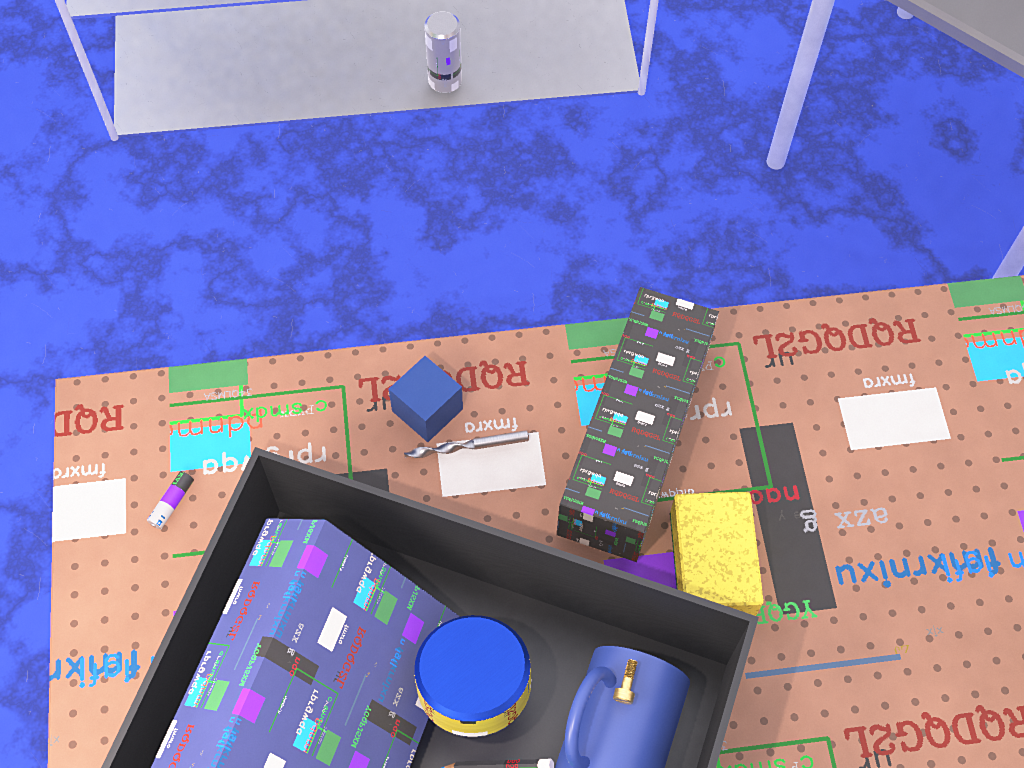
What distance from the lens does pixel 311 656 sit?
0.988 meters

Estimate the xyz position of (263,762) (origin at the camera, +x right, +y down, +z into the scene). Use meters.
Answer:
(-0.168, 0.255, 0.953)

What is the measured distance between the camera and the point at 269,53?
2.245 m

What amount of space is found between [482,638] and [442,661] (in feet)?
0.112

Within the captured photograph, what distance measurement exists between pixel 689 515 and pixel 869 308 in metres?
0.285

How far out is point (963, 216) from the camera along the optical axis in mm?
2124

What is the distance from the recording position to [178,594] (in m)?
1.156

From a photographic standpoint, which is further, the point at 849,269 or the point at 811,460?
the point at 849,269

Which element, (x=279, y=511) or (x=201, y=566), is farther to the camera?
(x=279, y=511)

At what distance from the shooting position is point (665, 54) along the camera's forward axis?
7.410 feet

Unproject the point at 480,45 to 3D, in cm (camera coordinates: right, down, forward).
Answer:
(-5.0, -54.0, 225.6)

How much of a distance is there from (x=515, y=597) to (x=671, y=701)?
0.167m

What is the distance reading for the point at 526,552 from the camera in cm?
106.4

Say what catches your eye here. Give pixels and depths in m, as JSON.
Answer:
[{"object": "mug", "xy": [620, 724], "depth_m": 1.032}, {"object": "can", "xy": [473, 675], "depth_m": 1.024}]

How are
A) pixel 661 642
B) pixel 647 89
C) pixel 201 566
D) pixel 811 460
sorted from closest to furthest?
pixel 201 566
pixel 661 642
pixel 811 460
pixel 647 89

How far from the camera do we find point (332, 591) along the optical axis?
1.005m

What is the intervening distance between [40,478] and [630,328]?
3.459 ft

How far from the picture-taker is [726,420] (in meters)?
1.231
